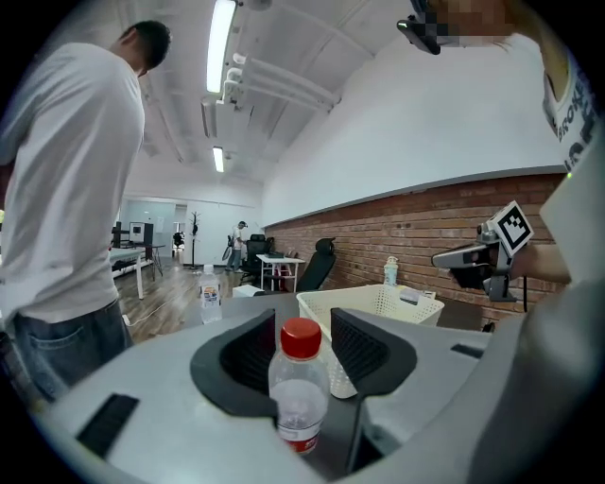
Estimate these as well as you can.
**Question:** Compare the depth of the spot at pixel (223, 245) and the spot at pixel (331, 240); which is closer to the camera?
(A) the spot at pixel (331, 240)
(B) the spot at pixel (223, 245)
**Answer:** (A) the spot at pixel (331, 240)

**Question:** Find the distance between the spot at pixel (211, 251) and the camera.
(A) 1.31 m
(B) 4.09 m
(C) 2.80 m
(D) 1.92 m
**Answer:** (B) 4.09 m

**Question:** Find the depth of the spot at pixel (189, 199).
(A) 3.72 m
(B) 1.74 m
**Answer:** (A) 3.72 m

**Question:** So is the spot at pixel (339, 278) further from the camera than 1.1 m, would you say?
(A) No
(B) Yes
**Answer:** (B) Yes

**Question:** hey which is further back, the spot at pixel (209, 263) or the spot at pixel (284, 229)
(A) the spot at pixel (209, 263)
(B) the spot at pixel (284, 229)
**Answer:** (A) the spot at pixel (209, 263)

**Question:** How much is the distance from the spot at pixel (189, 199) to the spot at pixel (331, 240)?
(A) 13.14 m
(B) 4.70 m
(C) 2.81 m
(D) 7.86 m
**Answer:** (B) 4.70 m

